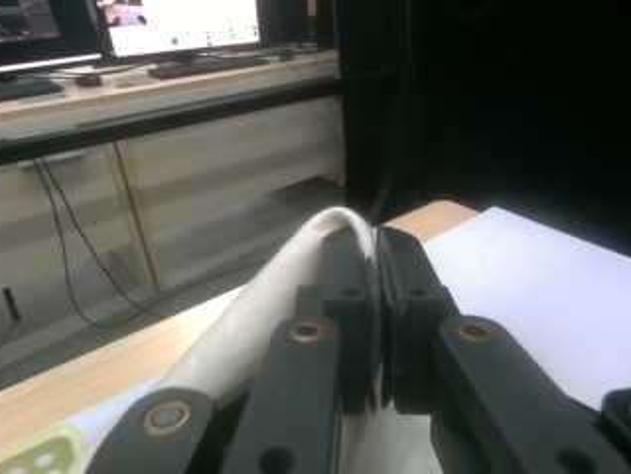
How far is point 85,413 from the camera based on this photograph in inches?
14.57

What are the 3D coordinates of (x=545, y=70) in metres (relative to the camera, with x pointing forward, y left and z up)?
(1.027, -0.563, 0.409)

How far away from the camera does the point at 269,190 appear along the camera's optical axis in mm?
1757

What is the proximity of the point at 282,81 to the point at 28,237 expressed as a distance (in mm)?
962

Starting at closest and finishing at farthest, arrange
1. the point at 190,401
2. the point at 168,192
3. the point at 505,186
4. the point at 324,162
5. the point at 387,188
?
the point at 190,401 → the point at 505,186 → the point at 168,192 → the point at 387,188 → the point at 324,162

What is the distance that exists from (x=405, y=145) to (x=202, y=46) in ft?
2.815

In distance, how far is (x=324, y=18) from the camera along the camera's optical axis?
6.121ft

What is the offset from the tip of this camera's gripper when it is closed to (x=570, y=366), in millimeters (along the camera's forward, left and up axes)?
(280, -226, -114)

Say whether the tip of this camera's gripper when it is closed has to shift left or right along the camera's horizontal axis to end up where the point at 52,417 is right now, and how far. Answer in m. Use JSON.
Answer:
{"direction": "left", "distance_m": 0.250}

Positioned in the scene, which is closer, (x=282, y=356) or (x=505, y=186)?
(x=282, y=356)

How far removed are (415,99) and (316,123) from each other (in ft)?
1.647

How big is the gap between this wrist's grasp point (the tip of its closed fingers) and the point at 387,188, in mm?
1521

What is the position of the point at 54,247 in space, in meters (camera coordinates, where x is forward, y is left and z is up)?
(1.261, 0.767, -0.032)

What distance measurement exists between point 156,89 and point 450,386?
1392 millimetres

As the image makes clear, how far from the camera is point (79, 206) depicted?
4.218 feet

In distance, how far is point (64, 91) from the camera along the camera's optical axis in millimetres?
1265

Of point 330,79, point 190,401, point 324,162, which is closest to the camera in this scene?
point 190,401

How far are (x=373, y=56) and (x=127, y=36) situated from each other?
842 millimetres

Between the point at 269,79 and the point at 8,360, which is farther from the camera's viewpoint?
the point at 269,79

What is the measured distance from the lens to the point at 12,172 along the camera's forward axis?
1138 mm

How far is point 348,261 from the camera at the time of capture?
0.094 metres

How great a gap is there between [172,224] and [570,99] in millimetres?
1273

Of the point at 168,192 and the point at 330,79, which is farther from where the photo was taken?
the point at 168,192

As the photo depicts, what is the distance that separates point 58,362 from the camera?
128.2 cm

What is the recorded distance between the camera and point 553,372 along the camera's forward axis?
0.389 m

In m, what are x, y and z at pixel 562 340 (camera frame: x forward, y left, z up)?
(0.422, -0.249, -0.104)

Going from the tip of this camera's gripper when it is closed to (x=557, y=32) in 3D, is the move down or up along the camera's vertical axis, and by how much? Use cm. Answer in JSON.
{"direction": "up", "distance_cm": 48.4}
